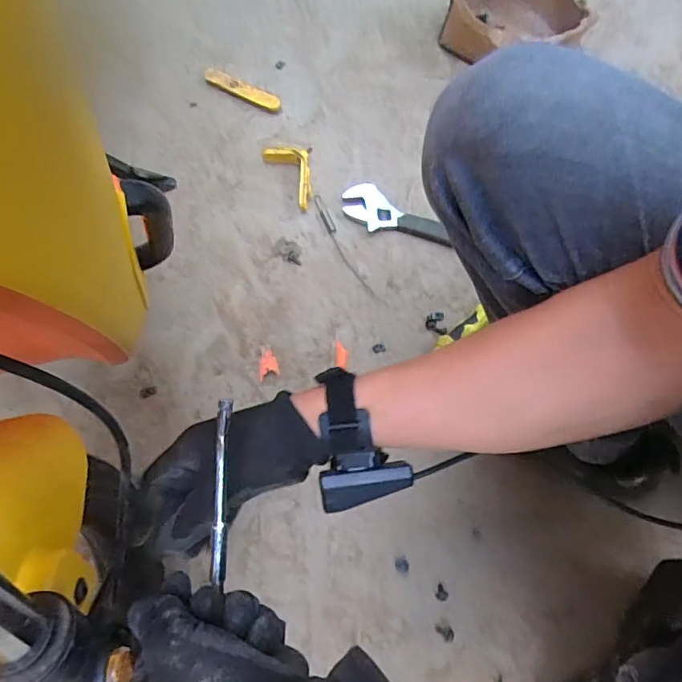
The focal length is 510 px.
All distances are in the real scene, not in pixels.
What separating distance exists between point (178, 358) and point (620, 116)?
1.872ft

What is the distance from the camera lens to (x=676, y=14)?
2.896ft

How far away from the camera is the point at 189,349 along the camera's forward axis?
27.25 inches

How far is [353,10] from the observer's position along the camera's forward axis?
1.010 m

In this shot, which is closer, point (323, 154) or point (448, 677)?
point (448, 677)

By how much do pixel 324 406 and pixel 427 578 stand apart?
0.341m

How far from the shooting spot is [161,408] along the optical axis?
2.179 feet

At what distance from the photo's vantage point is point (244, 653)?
249mm

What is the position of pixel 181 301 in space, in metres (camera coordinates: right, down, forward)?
(-0.230, -0.057, 0.729)

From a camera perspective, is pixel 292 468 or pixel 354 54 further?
pixel 354 54

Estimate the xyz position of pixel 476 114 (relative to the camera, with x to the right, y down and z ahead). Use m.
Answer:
(0.081, -0.135, 0.302)

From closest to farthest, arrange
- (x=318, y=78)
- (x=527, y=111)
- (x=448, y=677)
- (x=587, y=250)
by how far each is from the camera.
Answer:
(x=527, y=111)
(x=587, y=250)
(x=448, y=677)
(x=318, y=78)

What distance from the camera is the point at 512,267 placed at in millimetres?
344

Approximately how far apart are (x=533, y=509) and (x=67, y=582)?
50.7 centimetres

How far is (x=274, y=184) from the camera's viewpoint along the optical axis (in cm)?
80.7

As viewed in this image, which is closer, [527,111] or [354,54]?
[527,111]

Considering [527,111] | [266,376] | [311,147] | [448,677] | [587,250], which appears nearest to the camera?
[527,111]

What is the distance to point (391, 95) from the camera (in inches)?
34.51

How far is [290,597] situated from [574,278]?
459 millimetres

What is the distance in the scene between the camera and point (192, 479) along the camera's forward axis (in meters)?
0.369

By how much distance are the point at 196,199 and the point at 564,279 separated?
24.35 inches

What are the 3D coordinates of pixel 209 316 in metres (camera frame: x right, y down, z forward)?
(-0.185, -0.035, 0.715)

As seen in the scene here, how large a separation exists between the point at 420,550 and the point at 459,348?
34.7 cm
